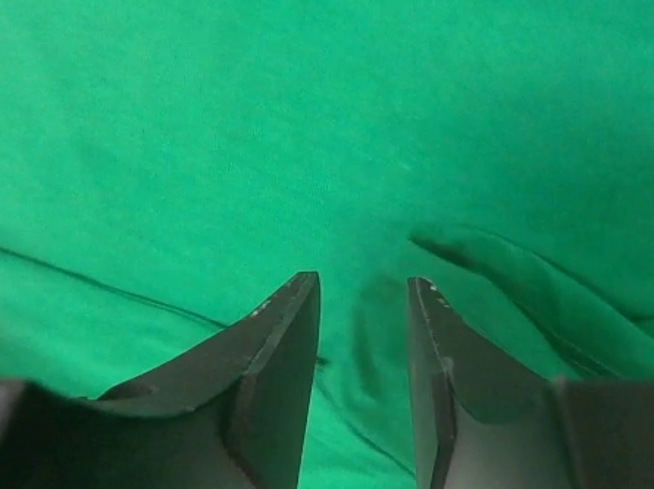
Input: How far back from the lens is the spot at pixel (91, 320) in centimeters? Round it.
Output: I'd say 27 centimeters.
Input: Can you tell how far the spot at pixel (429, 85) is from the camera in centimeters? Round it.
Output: 16 centimeters.
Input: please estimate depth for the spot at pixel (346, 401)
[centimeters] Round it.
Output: It's about 21 centimeters away.
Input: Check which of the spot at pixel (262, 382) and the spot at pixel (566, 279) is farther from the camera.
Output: I think the spot at pixel (566, 279).
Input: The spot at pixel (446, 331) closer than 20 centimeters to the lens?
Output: yes
